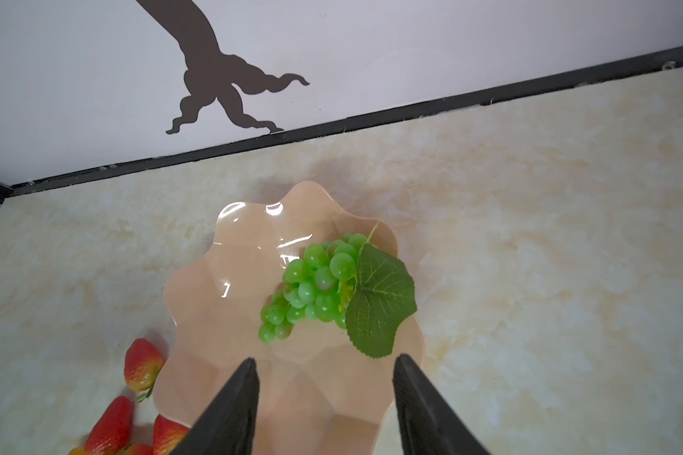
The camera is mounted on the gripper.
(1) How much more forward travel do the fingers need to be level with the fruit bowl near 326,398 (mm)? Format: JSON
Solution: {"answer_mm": 93}
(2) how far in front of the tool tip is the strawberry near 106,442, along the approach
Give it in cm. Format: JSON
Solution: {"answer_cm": 9}
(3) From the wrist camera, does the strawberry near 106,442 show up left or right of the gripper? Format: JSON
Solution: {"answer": "left"}
